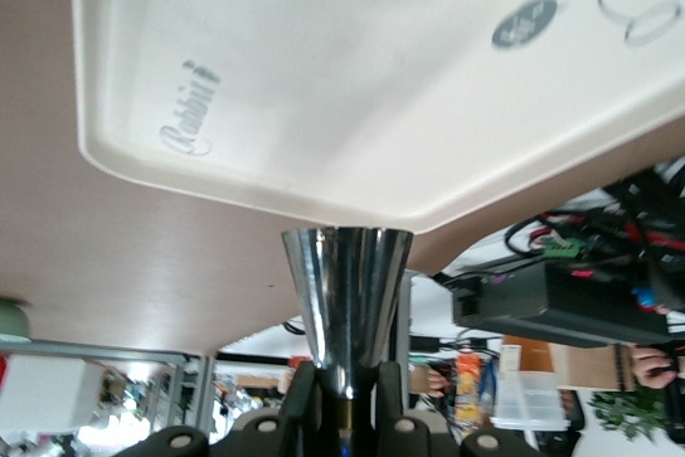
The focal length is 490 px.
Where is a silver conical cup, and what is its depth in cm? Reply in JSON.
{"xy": [346, 270], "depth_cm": 13.3}
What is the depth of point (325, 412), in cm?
13.9
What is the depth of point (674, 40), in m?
0.180
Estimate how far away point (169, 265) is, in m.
0.518
